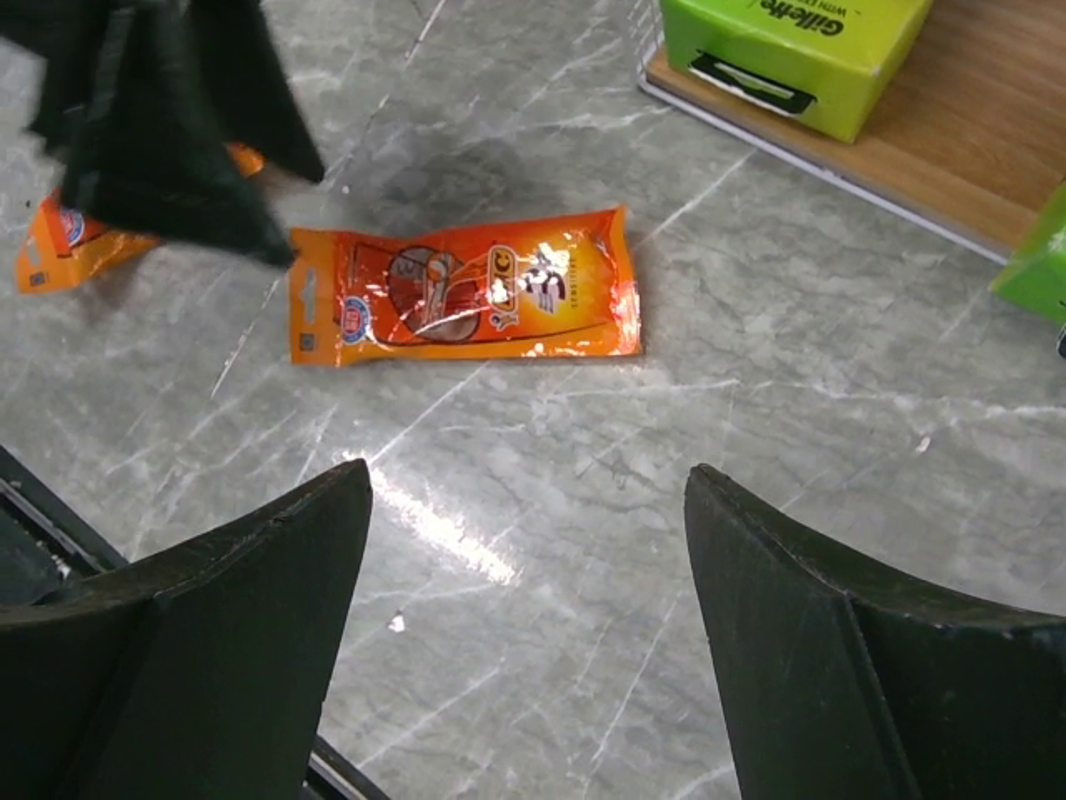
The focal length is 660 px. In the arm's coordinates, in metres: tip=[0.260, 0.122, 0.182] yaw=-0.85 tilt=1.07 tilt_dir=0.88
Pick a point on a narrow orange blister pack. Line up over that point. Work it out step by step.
Narrow orange blister pack: at (538, 287)
Where the gripper would land: (636, 494)
Error right in the picture ≈ -0.041 m
Error up in the picture ≈ 0.099 m
Picture right, in the arm's axes = (cos(yaw), sin(yaw)) = (cos(-0.85), sin(-0.85)) = (0.660, -0.751)
Picture up, in the arm's axes = (-sin(yaw), cos(yaw)) = (0.751, 0.660)
Move = error right * picture right + error up * picture up = -0.041 * (0.660, -0.751) + 0.099 * (0.751, 0.660) = (0.047, 0.096) m
New position = tip + move = (0.260, 0.122) + (0.047, 0.096) = (0.307, 0.218) m
Distance to move = sqrt(0.047^2 + 0.096^2) = 0.107 m
Lined up already (within 0.02 m)? 0.107 >= 0.02, so no
